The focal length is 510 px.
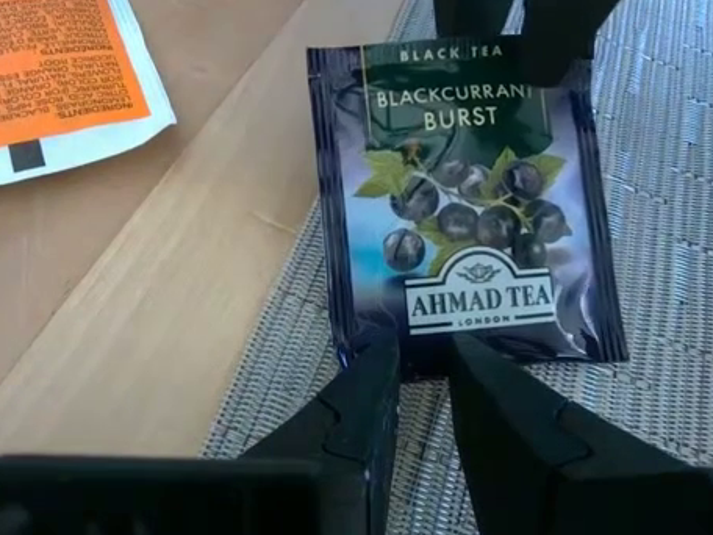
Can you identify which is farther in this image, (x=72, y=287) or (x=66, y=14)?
(x=66, y=14)

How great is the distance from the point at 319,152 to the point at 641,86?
10.9 cm

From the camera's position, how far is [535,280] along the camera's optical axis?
4.27 inches

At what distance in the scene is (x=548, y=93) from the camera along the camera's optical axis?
11.4cm

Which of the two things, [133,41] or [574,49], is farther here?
[133,41]

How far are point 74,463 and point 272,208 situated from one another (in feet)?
0.29

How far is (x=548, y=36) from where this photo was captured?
104 millimetres

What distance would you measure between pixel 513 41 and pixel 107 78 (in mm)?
99

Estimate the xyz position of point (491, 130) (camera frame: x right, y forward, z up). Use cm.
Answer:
(3.0, 11.2, 3.0)

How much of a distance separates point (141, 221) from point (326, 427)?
72 mm

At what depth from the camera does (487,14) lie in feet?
0.39

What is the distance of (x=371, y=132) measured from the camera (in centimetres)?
11.3

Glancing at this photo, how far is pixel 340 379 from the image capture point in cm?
8.2

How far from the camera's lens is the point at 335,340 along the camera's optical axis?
107mm

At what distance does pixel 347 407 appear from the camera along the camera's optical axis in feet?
0.23

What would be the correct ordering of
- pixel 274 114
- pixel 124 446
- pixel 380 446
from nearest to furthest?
pixel 380 446, pixel 124 446, pixel 274 114

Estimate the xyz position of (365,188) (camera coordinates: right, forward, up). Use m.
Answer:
(0.002, 0.111, 0.017)

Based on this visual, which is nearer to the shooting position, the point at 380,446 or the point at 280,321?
the point at 380,446

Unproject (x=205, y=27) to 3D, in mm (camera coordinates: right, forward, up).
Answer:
(-41, 139, 66)

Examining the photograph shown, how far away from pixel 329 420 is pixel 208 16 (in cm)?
12.2

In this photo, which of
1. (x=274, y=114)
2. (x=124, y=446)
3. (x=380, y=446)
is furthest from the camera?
(x=274, y=114)

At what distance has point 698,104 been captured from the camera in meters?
0.15
